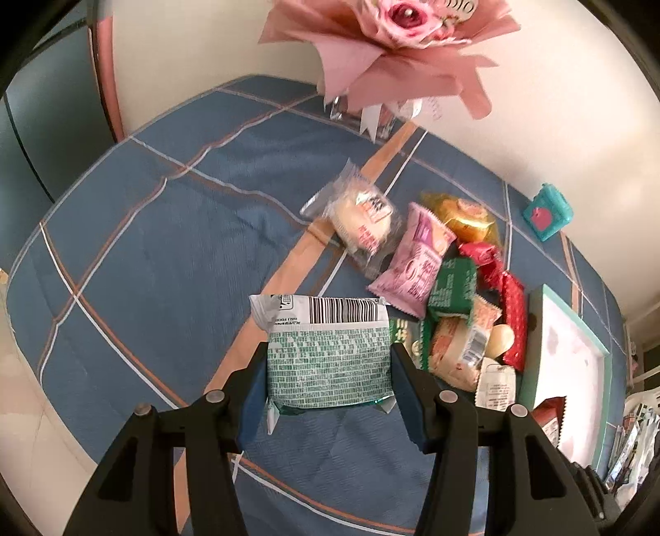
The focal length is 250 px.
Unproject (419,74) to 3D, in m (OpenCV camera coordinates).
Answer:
(0.107, -0.246, 0.210)

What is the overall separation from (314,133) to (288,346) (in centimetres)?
35.1

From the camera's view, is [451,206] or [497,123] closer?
[451,206]

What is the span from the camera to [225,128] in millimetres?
321

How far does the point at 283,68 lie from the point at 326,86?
35.8 centimetres

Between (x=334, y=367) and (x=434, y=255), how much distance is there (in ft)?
0.533

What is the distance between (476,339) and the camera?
0.195 metres

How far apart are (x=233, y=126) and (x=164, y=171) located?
135 millimetres

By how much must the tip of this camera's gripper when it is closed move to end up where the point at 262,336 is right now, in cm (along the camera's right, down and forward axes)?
(-5.4, 0.9, 6.7)

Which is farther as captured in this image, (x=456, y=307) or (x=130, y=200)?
(x=130, y=200)

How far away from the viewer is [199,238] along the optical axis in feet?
0.737

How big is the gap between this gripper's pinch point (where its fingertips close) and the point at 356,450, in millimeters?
108

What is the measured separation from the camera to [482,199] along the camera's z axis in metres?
0.348

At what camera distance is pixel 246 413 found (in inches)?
2.68

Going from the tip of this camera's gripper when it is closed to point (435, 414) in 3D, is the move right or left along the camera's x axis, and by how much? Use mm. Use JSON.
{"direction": "right", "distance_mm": 33}

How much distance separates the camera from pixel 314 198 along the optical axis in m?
0.234

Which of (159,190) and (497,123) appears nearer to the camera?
(159,190)

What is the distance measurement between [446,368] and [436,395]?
0.457ft

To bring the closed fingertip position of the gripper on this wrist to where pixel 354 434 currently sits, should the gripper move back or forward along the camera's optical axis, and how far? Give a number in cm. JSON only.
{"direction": "forward", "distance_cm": 4.4}

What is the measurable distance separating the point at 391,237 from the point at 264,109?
340 millimetres

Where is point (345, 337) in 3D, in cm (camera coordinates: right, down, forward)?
(0.7, 2.3, 10.6)

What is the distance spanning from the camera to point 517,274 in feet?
0.953

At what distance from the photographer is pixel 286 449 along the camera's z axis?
16.0 cm

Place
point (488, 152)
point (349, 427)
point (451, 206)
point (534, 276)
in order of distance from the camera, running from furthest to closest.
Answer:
1. point (488, 152)
2. point (534, 276)
3. point (451, 206)
4. point (349, 427)

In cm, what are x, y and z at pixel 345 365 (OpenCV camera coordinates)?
(0.7, 3.5, 10.1)

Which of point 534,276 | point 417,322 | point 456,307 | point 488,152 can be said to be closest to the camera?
point 456,307

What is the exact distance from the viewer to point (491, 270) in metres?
0.231
